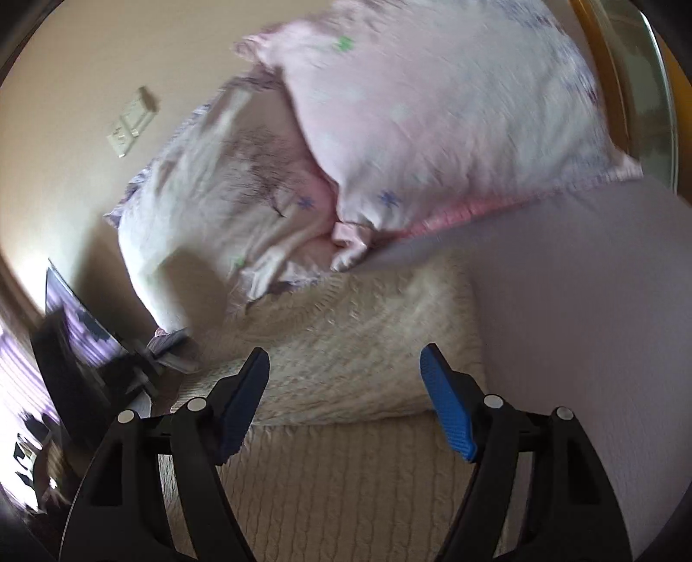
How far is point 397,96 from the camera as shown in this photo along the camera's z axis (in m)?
0.232

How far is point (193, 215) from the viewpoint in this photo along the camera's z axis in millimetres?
359

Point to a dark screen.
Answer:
[73, 328]

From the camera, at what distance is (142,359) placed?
0.215 meters

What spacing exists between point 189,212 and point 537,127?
48.9 centimetres

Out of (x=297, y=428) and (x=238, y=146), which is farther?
(x=238, y=146)

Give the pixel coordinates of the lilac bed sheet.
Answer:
(584, 302)

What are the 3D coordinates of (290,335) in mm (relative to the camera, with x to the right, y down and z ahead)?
(-68, 68, 325)

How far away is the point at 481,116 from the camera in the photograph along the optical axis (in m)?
0.216

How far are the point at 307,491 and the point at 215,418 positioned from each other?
0.159 meters

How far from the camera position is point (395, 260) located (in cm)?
33.3

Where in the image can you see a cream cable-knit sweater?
(346, 346)

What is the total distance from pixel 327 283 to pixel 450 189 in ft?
0.661

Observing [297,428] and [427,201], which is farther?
[427,201]

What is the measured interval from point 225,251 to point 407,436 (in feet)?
1.154

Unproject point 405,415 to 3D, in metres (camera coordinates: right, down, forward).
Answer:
(0.046, 0.104, 0.184)

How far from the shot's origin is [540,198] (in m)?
0.273

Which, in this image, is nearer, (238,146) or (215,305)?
(238,146)

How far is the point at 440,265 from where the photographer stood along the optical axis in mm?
276

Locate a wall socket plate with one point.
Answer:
[129,125]

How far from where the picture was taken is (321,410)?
222mm
